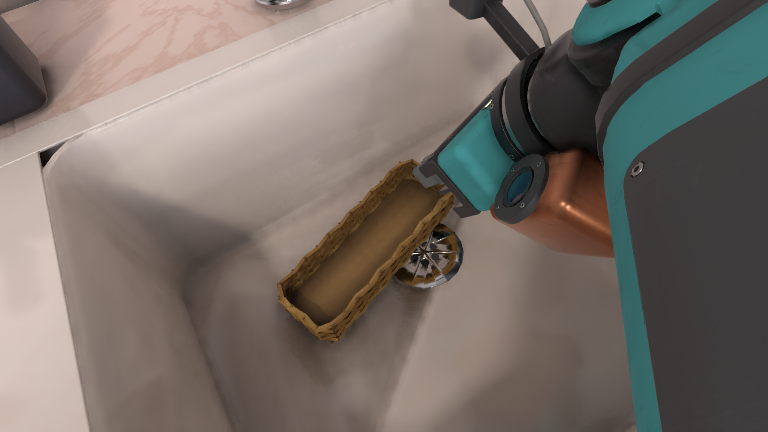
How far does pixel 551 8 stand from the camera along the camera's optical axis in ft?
1.239

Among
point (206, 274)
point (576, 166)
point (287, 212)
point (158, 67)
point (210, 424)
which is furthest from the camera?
point (287, 212)

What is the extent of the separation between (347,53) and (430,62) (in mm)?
90

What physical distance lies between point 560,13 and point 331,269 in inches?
11.70

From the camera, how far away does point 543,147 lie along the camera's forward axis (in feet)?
0.747

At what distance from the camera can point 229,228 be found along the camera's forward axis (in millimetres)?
386

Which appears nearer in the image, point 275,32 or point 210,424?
point 210,424

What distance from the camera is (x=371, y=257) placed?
0.362m

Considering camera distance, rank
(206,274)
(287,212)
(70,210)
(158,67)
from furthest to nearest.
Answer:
(287,212) > (206,274) > (158,67) > (70,210)

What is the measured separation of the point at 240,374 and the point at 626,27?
0.330 meters

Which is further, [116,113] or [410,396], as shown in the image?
[410,396]

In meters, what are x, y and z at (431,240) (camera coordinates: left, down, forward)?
(-0.043, 0.022, 0.386)

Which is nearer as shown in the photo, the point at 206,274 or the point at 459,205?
the point at 459,205

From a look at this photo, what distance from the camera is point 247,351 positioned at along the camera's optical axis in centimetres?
34.4

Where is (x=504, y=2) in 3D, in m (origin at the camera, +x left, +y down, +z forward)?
(-0.108, -0.192, 0.384)

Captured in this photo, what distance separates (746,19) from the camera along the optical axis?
0.102 meters

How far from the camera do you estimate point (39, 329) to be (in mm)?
187

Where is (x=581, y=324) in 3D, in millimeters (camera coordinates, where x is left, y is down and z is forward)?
(-153, 84, 331)

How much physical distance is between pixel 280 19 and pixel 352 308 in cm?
22.3

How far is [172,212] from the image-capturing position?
1.115 feet

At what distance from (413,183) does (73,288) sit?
27.4cm

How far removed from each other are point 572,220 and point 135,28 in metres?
0.347

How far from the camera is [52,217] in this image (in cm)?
22.7
